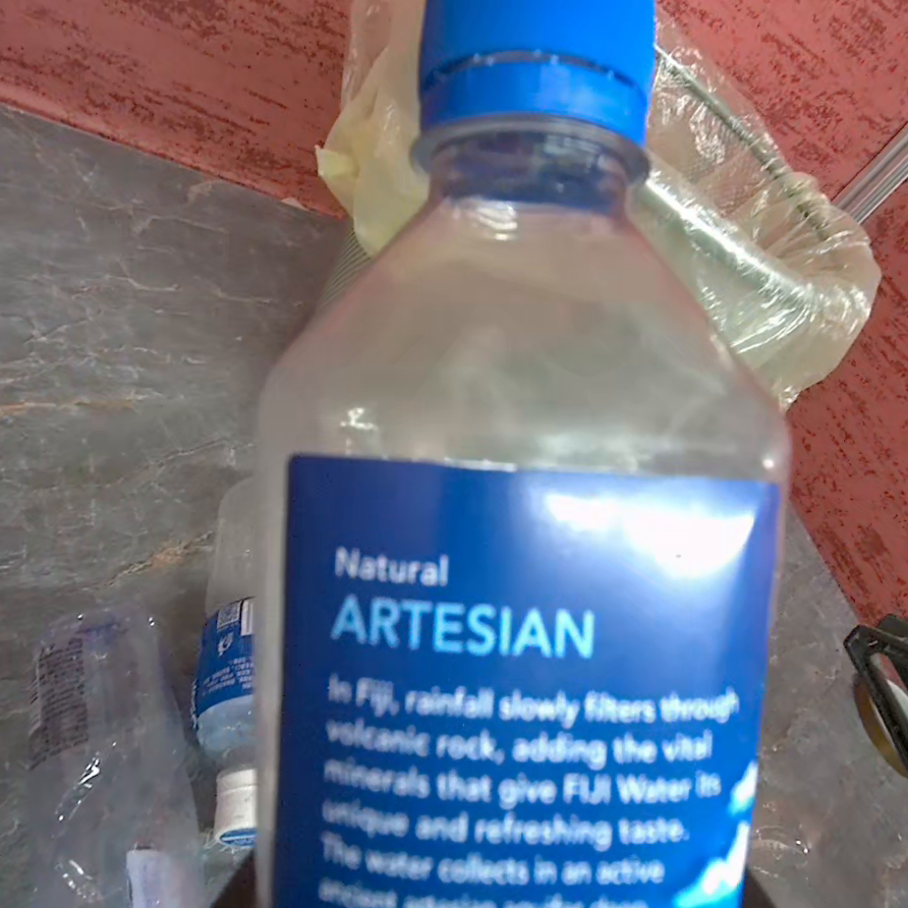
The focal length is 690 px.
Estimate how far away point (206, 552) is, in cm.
38.6
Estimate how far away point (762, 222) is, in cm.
42.7
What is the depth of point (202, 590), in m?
0.371
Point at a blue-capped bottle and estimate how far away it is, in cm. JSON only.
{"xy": [523, 450], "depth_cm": 5.9}
